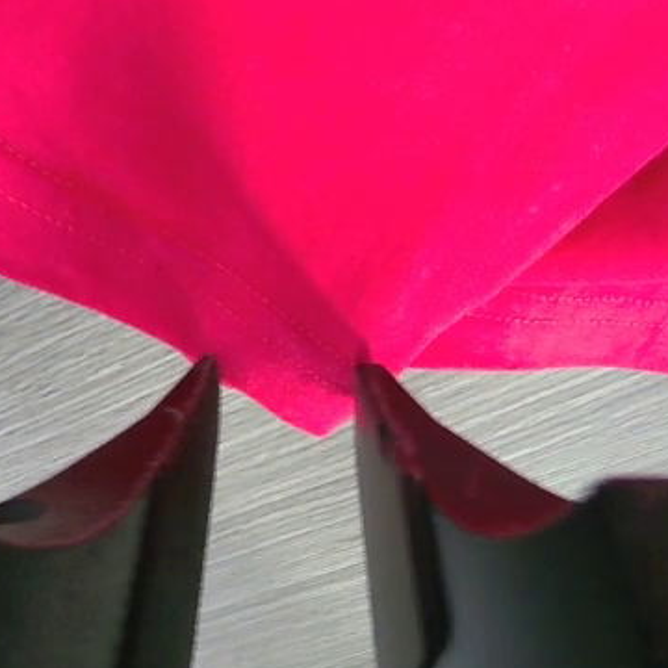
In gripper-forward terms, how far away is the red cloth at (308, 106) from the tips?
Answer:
1.0 inches.
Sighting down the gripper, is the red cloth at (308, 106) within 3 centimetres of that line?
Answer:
No.
